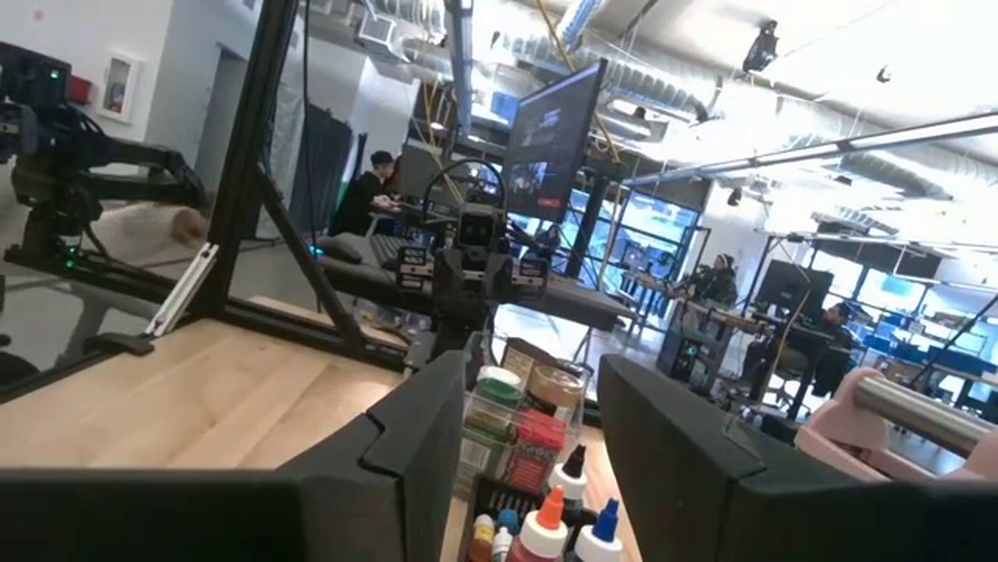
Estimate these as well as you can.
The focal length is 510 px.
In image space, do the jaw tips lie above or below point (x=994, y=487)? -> Above
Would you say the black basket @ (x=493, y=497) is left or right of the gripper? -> Left
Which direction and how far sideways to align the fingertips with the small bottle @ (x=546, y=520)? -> Right 2.1 cm
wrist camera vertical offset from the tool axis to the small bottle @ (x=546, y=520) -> Down 19.0 cm
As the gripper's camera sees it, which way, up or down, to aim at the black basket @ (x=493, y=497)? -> Down
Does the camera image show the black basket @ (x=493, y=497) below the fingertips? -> Yes
